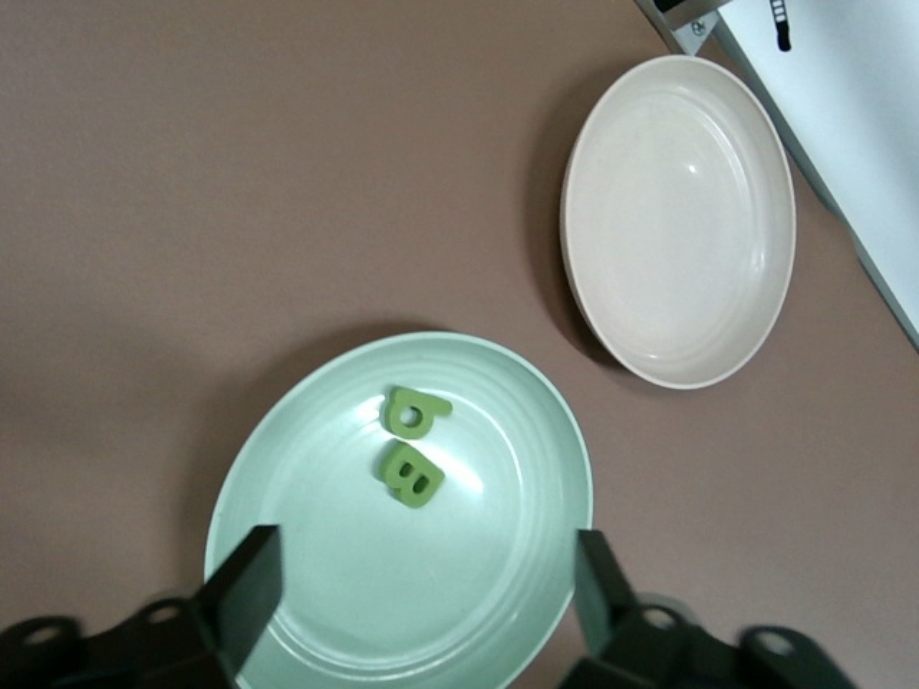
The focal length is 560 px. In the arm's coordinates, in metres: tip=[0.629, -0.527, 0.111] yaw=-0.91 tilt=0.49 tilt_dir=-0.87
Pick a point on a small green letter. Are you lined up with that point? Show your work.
Small green letter: at (412, 477)
Where the gripper would land: (329, 468)
Offset right in the picture ≈ 0.040 m
Offset up in the picture ≈ -0.009 m
Picture right, in the arm's axes = (cos(yaw), sin(yaw)) = (cos(-0.91), sin(-0.91)) = (0.614, -0.790)
Picture up, in the arm's axes = (-sin(yaw), cos(yaw)) = (0.790, 0.614)
Move = offset right × picture right + offset up × picture up = 0.040 × (0.614, -0.790) + (-0.009) × (0.790, 0.614) = (0.017, -0.037) m
Target = tip + move = (0.629, -0.527) + (0.017, -0.037) = (0.646, -0.564) m
Length of the move = √(0.017² + (-0.037)²) = 0.041 m
Lined up (within 0.02 m)? 0.041 ≥ 0.02, so no
